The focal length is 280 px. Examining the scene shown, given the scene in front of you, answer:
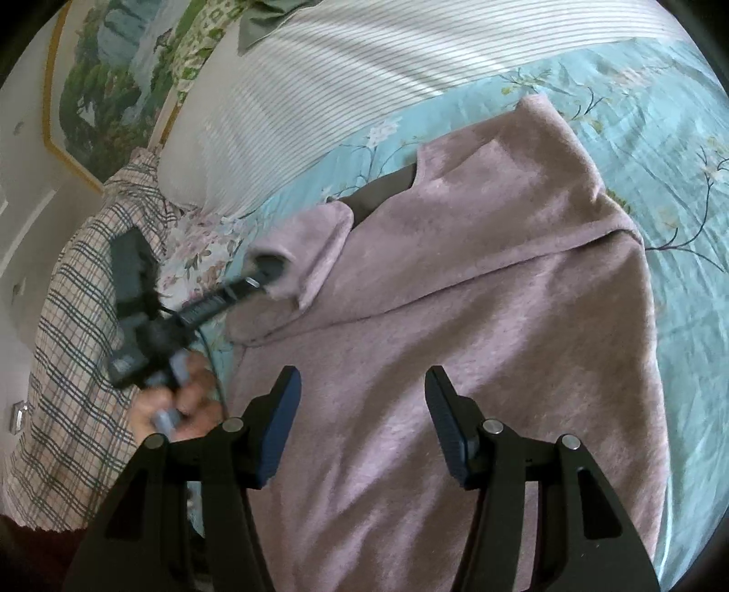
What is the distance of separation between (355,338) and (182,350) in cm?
13.9

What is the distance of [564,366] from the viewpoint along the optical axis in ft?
0.368

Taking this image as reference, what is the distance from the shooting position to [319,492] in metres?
0.172

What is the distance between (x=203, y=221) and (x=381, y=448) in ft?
2.646

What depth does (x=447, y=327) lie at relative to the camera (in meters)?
0.180

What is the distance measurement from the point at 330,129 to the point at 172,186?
52.5 cm

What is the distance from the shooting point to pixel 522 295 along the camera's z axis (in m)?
0.148

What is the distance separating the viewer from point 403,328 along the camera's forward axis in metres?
0.205

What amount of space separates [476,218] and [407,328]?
11.0 cm

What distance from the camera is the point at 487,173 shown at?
0.733ft

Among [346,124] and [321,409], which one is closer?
[321,409]

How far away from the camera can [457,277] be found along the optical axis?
0.188 m

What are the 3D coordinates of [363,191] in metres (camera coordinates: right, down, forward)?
(0.000, -0.138, 0.335)

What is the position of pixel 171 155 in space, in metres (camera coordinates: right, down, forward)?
(-0.513, -0.393, 0.544)

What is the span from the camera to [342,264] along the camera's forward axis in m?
0.276
